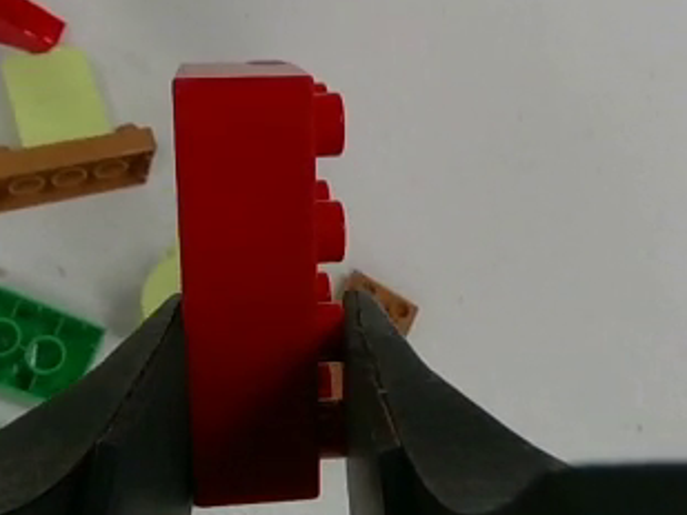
**Question:** Estimate depth: pixel column 514, row 25. Reply in plain English.
**Answer:** Measured from the camera, pixel column 514, row 25 is 454 mm away.

**Question:** pixel column 18, row 471 vs pixel column 294, row 382, which is further away
Reply in plain English.
**Answer:** Of pixel column 18, row 471 and pixel column 294, row 382, the one farther from the camera is pixel column 294, row 382.

**Question:** Say which is more distant from the camera: pixel column 276, row 243 or pixel column 385, row 160. Reply in plain English.
**Answer:** Comparing how far pixel column 276, row 243 and pixel column 385, row 160 are from the camera, the farther is pixel column 385, row 160.

**Question:** How far from the camera would you say pixel column 185, row 120 is? Reply in plain English.
**Answer:** The distance from the camera to pixel column 185, row 120 is 118 mm.

**Question:** Compute the depth of pixel column 396, row 256 in camera coordinates. Reply in plain English.
**Answer:** The camera depth at pixel column 396, row 256 is 379 mm.

**Question:** Please give distance of pixel column 294, row 382 from pixel column 18, row 471. Reply in plain English.
**Answer:** Pixel column 294, row 382 and pixel column 18, row 471 sit about 57 mm from each other.

**Question:** Find the distance between pixel column 514, row 25 and pixel column 276, row 243. Reply in plain English.
**Answer:** A straight line from pixel column 514, row 25 to pixel column 276, row 243 would be 364 mm long.

